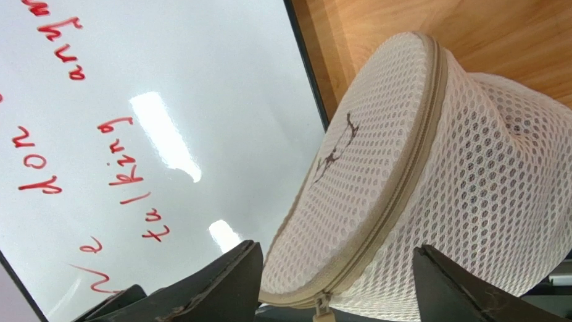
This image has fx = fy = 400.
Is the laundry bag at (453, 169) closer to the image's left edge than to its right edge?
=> No.
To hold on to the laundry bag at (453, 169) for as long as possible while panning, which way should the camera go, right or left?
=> Right.
